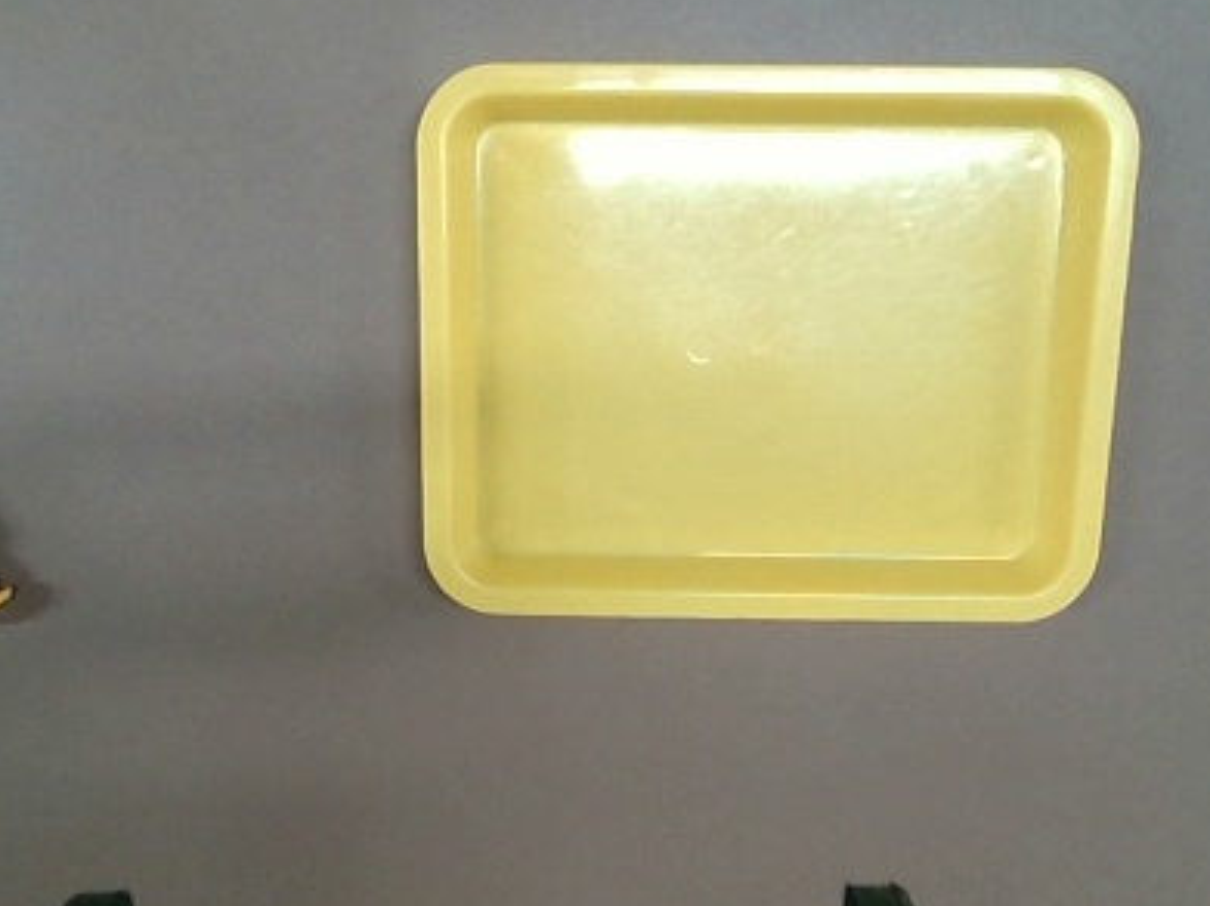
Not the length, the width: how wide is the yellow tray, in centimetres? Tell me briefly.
That'd be about 33.3 centimetres.
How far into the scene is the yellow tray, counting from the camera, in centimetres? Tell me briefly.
Roughly 59.5 centimetres.
